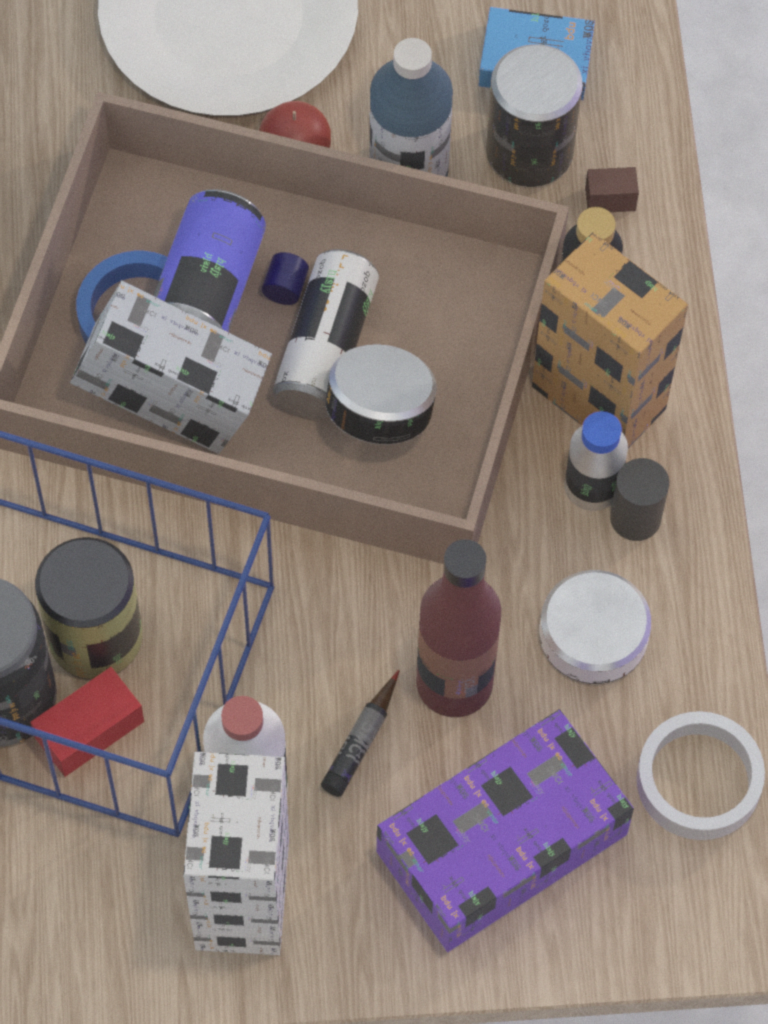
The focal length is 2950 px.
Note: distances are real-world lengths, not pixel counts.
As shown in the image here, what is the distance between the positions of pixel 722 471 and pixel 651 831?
312 millimetres

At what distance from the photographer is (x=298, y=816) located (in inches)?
88.03

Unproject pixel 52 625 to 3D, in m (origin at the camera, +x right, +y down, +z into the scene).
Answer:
(-0.248, 0.085, 2.204)

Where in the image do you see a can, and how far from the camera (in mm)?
(89, 607), 2188 mm

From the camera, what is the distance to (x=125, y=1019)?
216.7 cm

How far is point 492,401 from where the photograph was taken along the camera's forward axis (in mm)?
2386

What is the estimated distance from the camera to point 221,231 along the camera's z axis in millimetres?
2351

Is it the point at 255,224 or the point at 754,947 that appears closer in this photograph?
the point at 754,947

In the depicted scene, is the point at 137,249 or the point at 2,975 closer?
the point at 2,975

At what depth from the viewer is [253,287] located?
2.428 metres

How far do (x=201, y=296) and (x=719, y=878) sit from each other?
0.605m

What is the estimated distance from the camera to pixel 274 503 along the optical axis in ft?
7.588

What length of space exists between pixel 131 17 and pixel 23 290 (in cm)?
32.0

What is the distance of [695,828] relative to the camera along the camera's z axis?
2.210 meters

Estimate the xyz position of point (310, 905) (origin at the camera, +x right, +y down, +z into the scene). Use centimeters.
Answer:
(-5.5, 29.4, 220.6)

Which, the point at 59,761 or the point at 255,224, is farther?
the point at 255,224

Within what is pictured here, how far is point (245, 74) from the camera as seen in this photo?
2516 millimetres

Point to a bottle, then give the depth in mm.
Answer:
(458,634), 2136 mm

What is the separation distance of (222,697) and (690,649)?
36.7 cm
